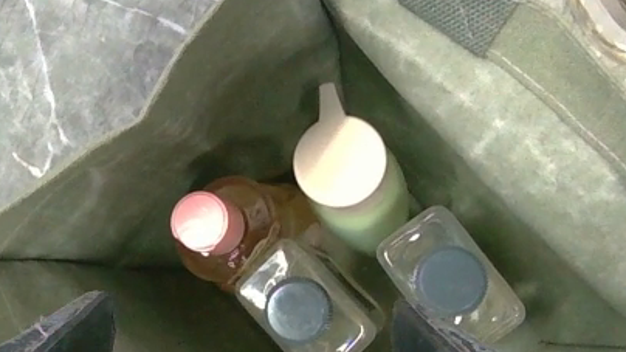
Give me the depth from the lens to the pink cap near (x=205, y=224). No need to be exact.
About 12 in
